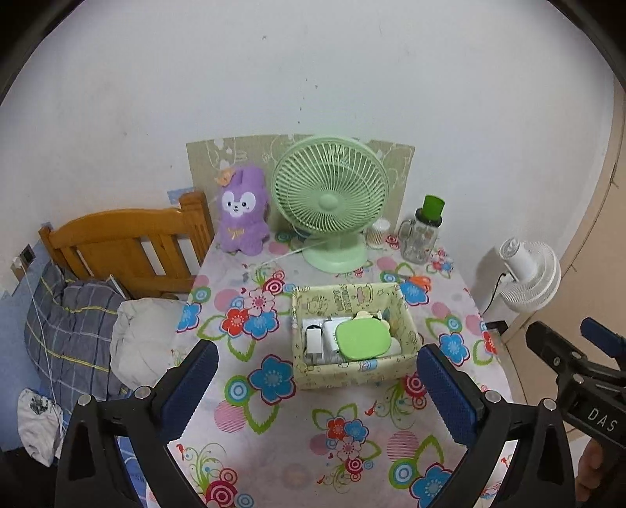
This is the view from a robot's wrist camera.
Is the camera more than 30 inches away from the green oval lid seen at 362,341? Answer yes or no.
no

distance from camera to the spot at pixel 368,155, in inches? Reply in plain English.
About 14.0 inches from the camera.

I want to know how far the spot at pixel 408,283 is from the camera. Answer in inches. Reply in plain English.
Maybe 22.4 inches.

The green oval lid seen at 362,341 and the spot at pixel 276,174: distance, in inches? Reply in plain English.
Around 12.8 inches, point to point.

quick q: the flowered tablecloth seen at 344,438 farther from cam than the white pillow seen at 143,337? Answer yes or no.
no

